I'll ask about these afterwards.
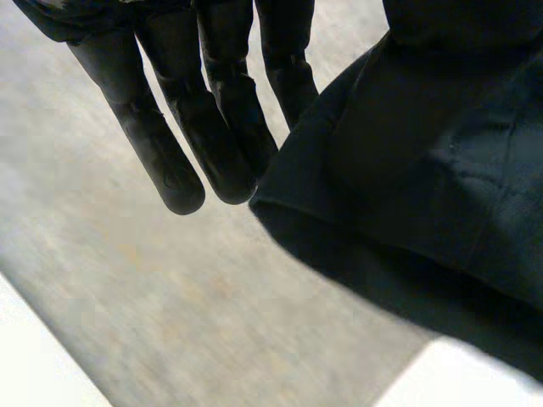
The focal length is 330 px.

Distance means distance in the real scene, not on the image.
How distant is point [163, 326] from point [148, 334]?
35 millimeters

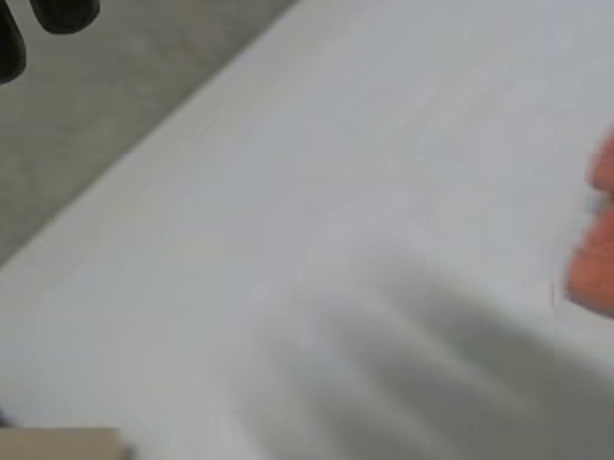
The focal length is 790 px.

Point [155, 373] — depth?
371 millimeters

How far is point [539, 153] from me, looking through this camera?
312 millimeters

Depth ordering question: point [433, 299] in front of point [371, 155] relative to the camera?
yes

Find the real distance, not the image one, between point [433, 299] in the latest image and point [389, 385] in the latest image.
38 millimeters

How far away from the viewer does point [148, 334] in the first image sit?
699 millimeters

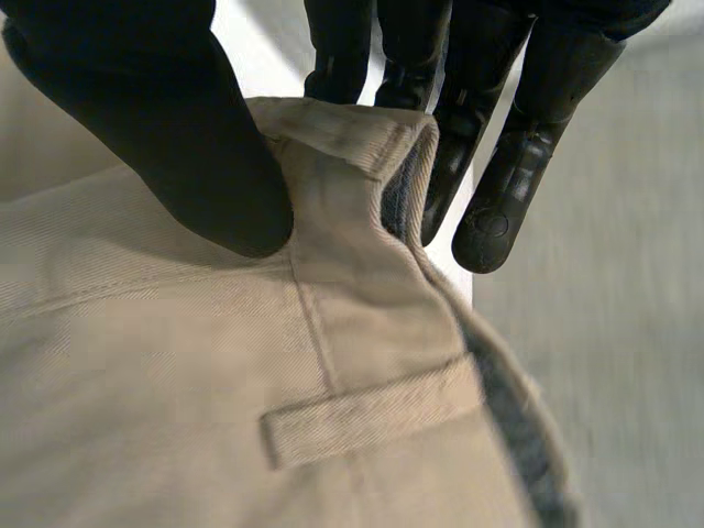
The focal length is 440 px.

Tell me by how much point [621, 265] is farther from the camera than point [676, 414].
109 millimeters

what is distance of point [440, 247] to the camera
648 millimeters

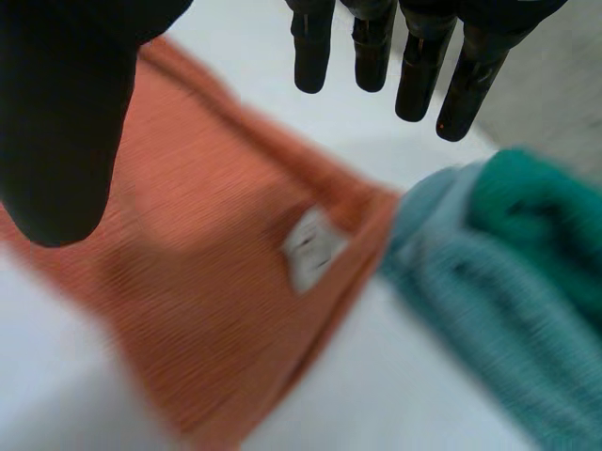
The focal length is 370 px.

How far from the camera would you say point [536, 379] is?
202 millimeters

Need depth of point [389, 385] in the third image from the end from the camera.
266 millimeters

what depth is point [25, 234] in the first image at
715 millimeters

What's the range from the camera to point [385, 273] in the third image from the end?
316 millimeters

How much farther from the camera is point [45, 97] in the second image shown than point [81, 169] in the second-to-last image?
474 millimeters

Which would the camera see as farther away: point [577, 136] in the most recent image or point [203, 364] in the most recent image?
point [577, 136] in the most recent image

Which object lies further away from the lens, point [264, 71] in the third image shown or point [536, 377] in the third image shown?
point [536, 377] in the third image shown

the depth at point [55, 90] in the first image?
772 millimeters

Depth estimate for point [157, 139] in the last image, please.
250 millimeters

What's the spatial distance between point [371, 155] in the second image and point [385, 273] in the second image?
101 millimeters

